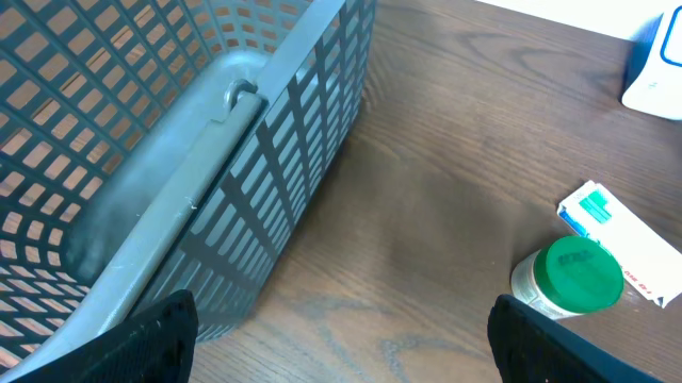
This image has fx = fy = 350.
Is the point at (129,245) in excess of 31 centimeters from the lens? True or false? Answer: False
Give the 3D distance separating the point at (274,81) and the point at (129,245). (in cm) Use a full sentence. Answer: A straight line from the point at (274,81) to the point at (129,245) would be 9.4 centimeters long.
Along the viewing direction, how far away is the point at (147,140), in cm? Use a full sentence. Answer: The point at (147,140) has a depth from the camera of 44.0 centimeters.
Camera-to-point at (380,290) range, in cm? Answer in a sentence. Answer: The distance from the camera to the point at (380,290) comes out to 38.1 centimeters.
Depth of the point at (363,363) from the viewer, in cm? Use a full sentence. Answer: Looking through the camera, the point at (363,363) is about 35.2 centimeters away.
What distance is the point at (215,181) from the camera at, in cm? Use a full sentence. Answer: The estimated depth of the point at (215,181) from the camera is 14.6 centimeters.
